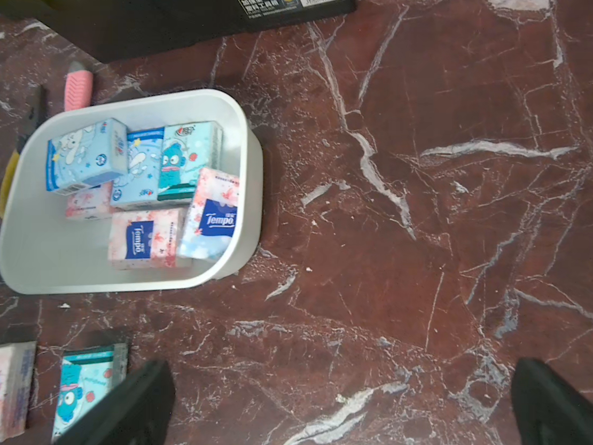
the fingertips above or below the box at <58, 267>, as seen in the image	Below.
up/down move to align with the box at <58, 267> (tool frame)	Down 15.7 centimetres.
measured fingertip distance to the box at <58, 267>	39.7 centimetres.
